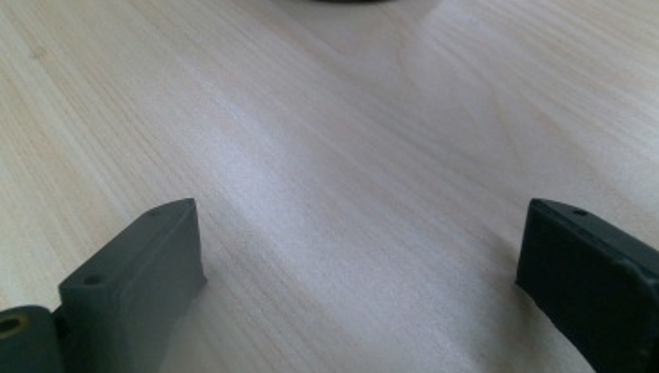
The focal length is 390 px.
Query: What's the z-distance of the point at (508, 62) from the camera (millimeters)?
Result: 140
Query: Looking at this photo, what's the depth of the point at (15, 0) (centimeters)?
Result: 15.4
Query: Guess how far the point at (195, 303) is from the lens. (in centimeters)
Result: 9.7
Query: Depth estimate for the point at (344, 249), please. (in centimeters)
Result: 10.5
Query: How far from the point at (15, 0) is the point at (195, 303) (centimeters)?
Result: 14.9
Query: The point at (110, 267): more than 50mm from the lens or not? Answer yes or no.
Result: yes
